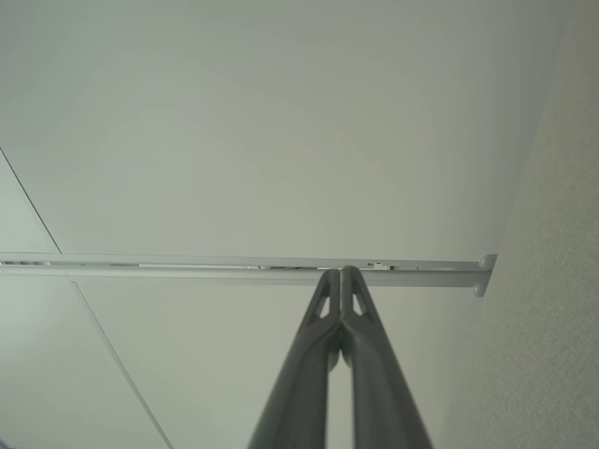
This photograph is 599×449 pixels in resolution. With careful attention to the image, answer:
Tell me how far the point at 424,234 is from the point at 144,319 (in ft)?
2.448

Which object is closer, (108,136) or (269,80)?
(269,80)

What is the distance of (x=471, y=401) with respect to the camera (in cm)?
37.5

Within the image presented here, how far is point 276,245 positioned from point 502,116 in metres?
0.508

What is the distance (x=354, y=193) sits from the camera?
61.9 centimetres

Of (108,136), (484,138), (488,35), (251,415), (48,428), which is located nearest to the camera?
(488,35)

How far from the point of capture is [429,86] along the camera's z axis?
0.510 metres

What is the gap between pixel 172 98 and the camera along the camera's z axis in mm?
585

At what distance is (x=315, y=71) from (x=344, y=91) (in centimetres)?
5.7

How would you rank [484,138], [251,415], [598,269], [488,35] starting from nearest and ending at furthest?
1. [598,269]
2. [488,35]
3. [484,138]
4. [251,415]

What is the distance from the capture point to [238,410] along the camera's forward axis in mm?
993

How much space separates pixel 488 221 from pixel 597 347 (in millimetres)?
472

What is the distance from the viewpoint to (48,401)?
1.097 meters

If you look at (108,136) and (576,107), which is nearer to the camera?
(576,107)

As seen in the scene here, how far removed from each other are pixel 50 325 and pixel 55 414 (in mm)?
506

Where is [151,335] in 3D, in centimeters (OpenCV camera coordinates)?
(-40.7, 30.7, 87.4)

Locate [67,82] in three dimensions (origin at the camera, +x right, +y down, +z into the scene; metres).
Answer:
(-0.403, -0.248, 0.593)

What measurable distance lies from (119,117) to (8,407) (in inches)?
48.97

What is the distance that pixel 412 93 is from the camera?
51.9 cm

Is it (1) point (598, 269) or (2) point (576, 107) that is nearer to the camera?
(1) point (598, 269)

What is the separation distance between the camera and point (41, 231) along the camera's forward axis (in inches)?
30.01

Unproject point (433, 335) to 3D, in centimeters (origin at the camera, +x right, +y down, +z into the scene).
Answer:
(34.8, 29.1, 75.0)

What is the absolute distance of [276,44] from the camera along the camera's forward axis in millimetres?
526
